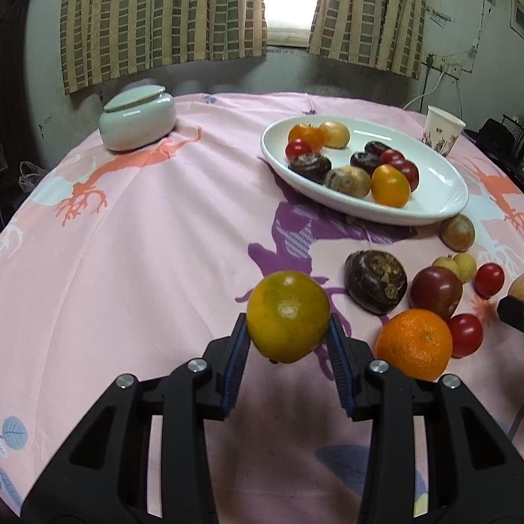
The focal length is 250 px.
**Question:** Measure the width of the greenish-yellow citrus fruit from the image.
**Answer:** Around 1.5 inches

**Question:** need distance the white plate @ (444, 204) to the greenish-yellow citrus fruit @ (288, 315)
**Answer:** Around 9.6 inches

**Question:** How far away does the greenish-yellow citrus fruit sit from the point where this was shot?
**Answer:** Around 3.8 inches

